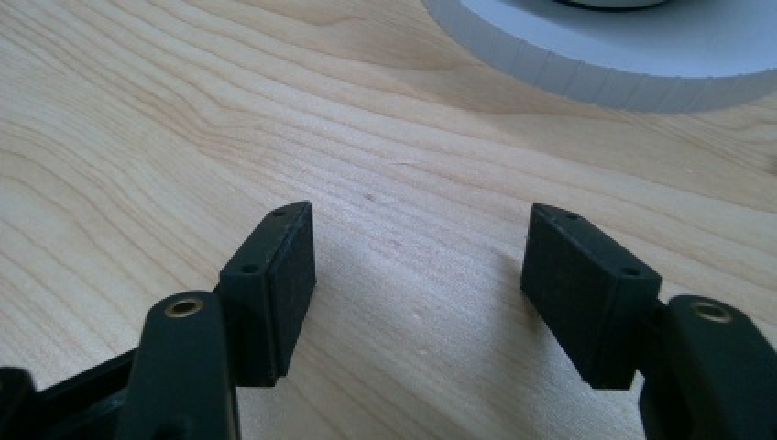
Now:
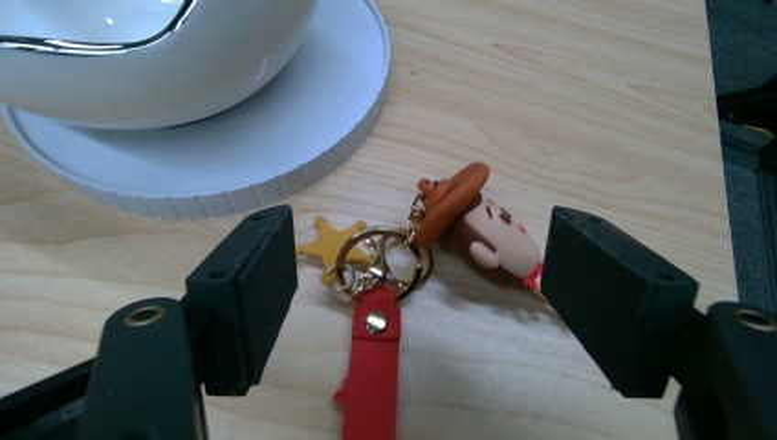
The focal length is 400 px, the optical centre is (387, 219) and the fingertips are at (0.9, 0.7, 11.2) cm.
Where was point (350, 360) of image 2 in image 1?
out of view
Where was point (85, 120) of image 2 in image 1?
out of view
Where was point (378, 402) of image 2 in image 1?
out of view
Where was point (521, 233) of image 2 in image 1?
out of view
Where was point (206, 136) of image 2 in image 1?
[656, 24]
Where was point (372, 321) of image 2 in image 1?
out of view
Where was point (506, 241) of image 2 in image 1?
out of view
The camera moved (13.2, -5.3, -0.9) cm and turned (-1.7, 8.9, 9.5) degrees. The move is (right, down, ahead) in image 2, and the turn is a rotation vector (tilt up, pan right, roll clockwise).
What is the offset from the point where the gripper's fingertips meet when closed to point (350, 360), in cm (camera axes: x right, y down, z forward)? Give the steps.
Match in image 1: out of view, so can't triangulate
Estimated depth ≈ 12.9 cm
Right of the camera = (x - centre x) × depth / focal length = (350 - 387) × 12.9 / 400 = -1.2 cm
Down from the camera = (y - centre y) × depth / focal length = (360 - 219) × 12.9 / 400 = 4.5 cm
From the fingertips = (right, down, depth) - fingertips = (-1.2, 4.5, 12.9) - (0.9, 0.7, 11.2) = (-2.1, 3.8, 1.7) cm
Between the fingers? no
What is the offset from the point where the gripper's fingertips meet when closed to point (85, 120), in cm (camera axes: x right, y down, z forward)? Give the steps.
Match in image 1: out of view, so can't triangulate
Estimated depth ≈ 12.1 cm
Right of the camera ≈ -9.3 cm
Down from the camera ≈ -3.1 cm
From the fingertips = (right, down, depth) - fingertips = (-9.3, -3.1, 12.1) - (0.9, 0.7, 11.2) = (-10.2, -3.8, 0.9) cm
Between the fingers? no
